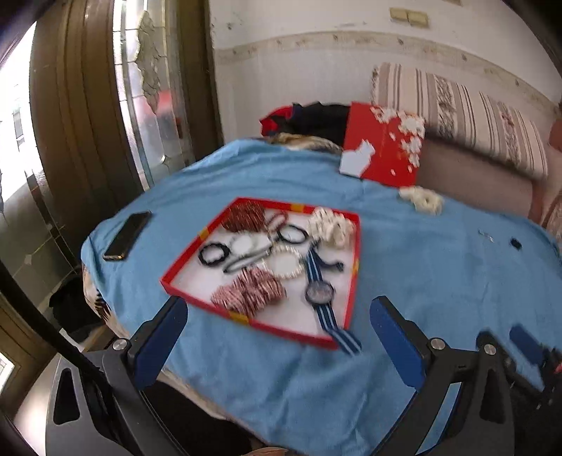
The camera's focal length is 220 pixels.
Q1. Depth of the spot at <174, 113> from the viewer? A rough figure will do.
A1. 88 centimetres

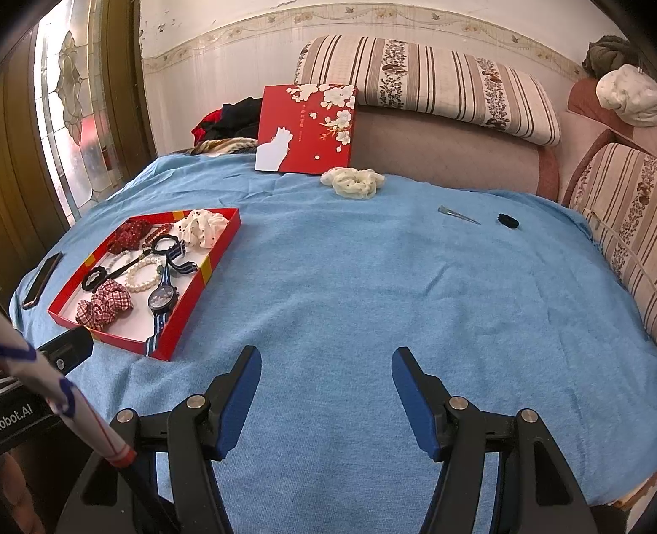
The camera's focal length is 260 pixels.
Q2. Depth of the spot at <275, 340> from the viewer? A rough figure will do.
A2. 24 centimetres

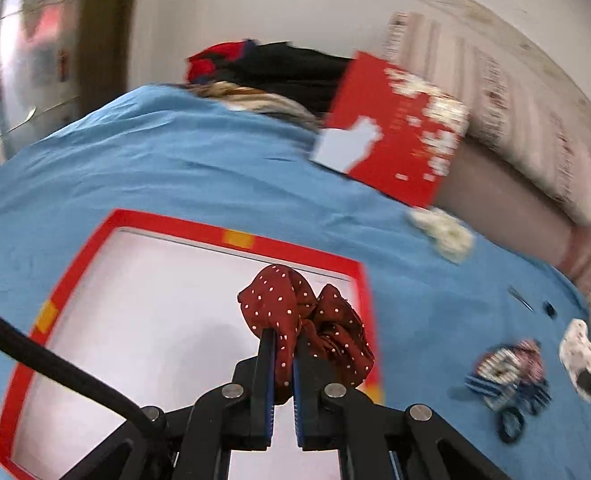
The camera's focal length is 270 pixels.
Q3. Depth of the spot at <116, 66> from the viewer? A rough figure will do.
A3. 70 centimetres

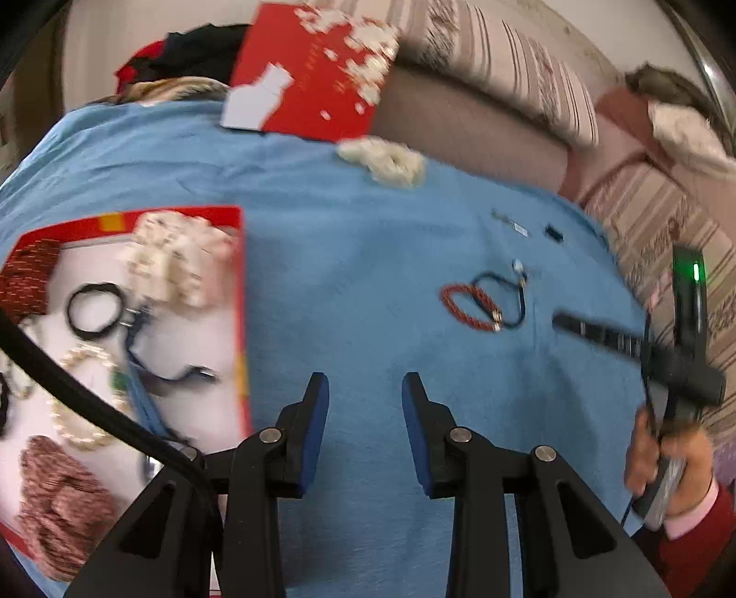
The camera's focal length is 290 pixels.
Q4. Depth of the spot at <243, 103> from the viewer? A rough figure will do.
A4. 33 centimetres

